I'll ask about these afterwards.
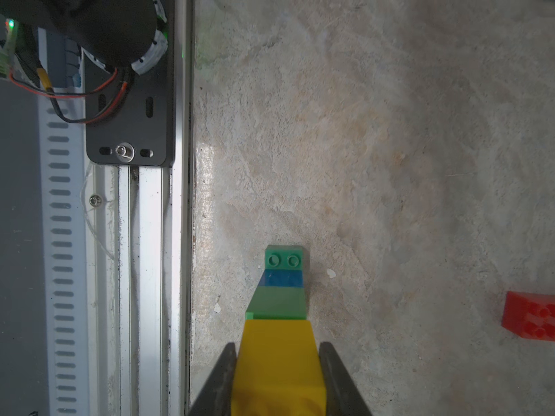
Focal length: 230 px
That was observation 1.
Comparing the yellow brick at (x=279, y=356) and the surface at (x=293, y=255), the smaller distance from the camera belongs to the yellow brick at (x=279, y=356).
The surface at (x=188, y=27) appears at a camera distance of 20.3 centimeters.
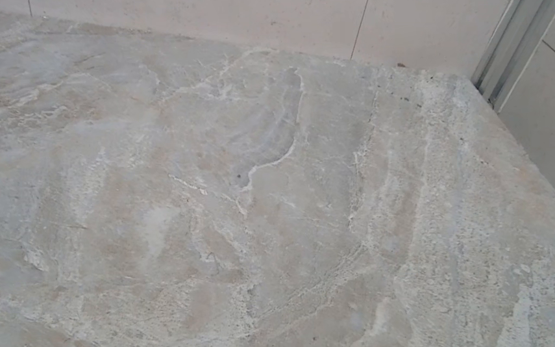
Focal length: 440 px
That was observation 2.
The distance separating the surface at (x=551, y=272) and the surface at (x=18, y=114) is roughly 35.6 centimeters.
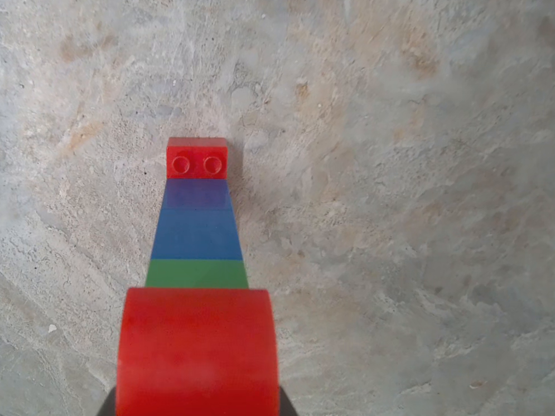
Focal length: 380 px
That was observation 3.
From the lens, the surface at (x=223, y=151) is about 19.2 centimeters away.
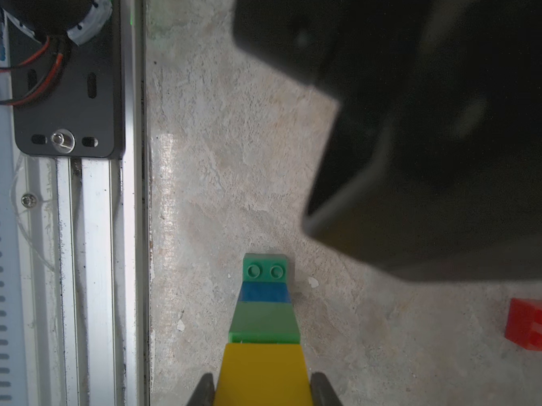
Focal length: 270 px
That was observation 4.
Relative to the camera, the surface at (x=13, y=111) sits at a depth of 18.8 centimeters.
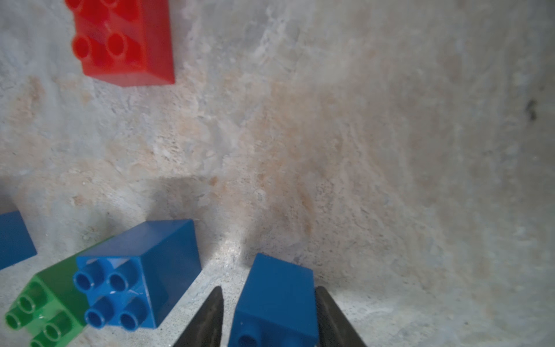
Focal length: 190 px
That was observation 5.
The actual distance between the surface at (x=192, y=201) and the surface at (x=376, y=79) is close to 10.7 centimeters.
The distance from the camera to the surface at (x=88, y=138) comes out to 11.3 centimeters.
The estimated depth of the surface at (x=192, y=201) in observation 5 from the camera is 11.0 centimeters.
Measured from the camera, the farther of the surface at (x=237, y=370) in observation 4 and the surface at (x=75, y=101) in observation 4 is the surface at (x=75, y=101) in observation 4.
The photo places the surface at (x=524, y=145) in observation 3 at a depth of 24.6 centimeters.
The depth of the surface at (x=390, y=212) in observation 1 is 20.7 centimeters.
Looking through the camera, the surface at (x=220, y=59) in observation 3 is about 19.0 centimeters away.
